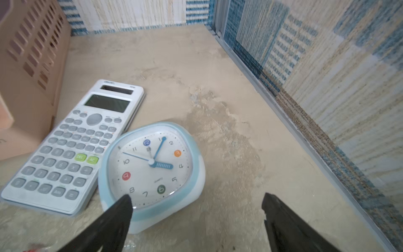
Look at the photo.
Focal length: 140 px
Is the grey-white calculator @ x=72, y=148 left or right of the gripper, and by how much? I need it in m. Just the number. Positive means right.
-0.149
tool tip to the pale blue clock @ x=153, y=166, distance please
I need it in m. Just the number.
0.070
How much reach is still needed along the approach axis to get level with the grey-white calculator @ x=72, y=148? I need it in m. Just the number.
0.073
